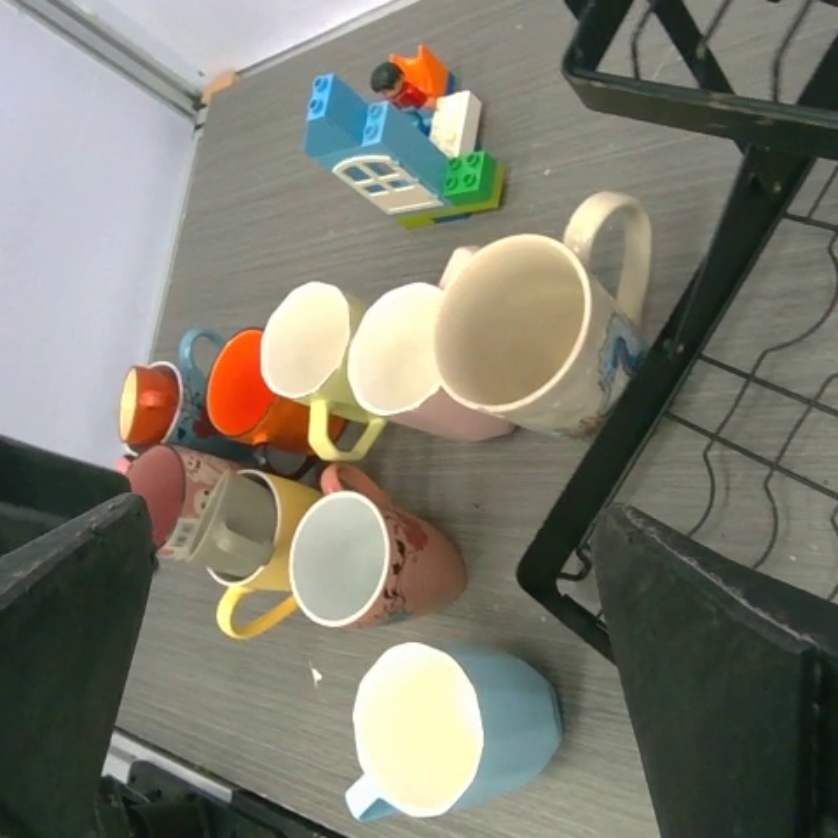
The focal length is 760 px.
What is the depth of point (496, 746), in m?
0.37
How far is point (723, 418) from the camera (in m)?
0.43
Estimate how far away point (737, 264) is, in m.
0.41
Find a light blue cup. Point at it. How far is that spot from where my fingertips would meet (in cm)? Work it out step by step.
Where the fingertips would meet: pixel (370, 519), depth ~ 14.9 cm
Light blue cup: pixel (515, 693), depth ~ 39.9 cm
Forward = object depth - fingertip depth = 39.9 - 14.9 = 25.0 cm
Right of the fingertips ~ 7.2 cm
Down from the fingertips ~ 12.3 cm
Distance = sqrt(forward**2 + right**2 + down**2) = sqrt(25.0**2 + 7.2**2 + 12.3**2) = 28.8 cm
